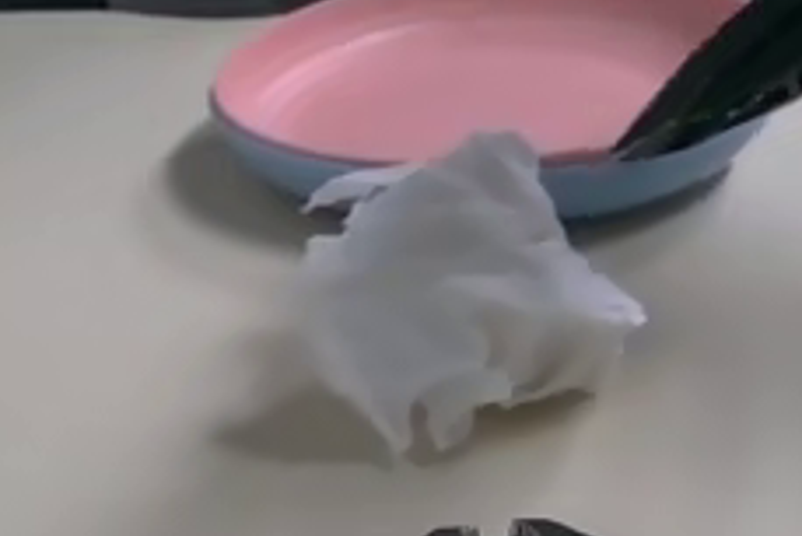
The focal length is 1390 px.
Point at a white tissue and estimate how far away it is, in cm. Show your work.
Pixel: (453, 303)
Endpoints: (306, 349), (569, 241)
Apparent size = sqrt((569 - 306)^2 + (349 - 241)^2) = 284 px
Real size ≈ 6.6 cm
Distance = focal length * real size / apparent size = 1390 * 6.6 / 284 = 32.3 cm
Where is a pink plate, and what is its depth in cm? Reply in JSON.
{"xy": [383, 75], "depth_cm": 51.2}
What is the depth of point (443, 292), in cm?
30.1
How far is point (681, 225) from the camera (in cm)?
40.5
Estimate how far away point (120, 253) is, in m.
0.417
